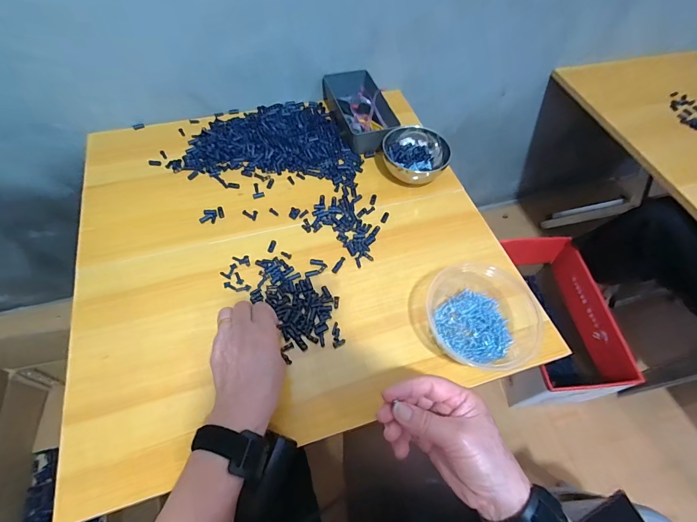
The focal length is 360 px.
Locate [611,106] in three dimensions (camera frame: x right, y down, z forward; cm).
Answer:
(62.9, -37.0, 85.7)

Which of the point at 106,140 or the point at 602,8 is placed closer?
the point at 106,140

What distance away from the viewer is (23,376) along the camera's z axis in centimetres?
75.7

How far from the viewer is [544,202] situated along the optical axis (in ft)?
4.918

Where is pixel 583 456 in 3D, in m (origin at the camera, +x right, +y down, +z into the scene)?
(0.564, 0.471, 0.860)

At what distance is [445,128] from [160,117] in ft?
2.006

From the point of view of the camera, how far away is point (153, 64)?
597 mm

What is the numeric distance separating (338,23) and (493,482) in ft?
2.392

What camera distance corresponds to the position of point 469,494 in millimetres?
315

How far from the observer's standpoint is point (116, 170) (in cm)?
57.9

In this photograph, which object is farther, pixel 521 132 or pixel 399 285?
pixel 521 132

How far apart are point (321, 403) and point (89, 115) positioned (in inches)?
23.84

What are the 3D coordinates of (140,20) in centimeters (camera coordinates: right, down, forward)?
(-32.9, -37.9, 56.6)

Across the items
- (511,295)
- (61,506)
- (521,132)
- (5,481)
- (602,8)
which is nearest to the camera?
(61,506)

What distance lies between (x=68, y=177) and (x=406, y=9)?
687 millimetres

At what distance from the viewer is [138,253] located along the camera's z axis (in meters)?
0.503

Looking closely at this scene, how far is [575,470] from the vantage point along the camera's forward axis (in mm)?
845

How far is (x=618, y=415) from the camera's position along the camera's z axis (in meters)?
0.897

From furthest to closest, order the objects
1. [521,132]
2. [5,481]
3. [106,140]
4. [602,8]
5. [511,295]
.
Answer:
[521,132], [602,8], [5,481], [106,140], [511,295]

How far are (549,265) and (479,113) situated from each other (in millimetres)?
468

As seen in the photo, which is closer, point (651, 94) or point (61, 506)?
point (61, 506)

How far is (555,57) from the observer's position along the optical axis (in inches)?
31.51

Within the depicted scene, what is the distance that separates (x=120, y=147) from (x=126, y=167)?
0.167ft
